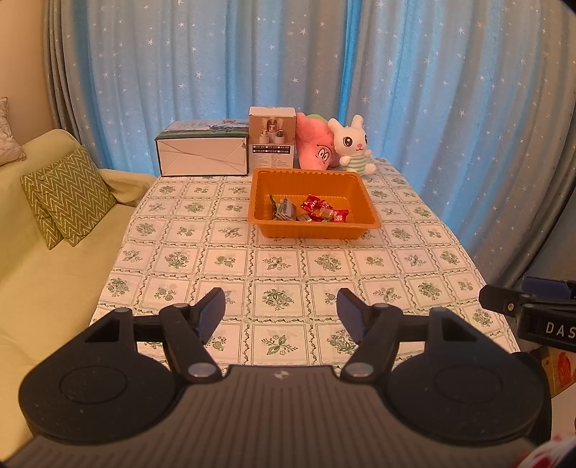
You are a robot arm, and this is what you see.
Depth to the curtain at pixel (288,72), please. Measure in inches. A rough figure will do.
35 in.
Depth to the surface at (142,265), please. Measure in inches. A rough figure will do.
19 in.
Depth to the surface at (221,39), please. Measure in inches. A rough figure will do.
33 in.
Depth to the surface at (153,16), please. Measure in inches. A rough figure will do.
30 in.
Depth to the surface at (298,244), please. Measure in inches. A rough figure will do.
22 in.
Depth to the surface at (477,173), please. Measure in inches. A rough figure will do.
38 in.
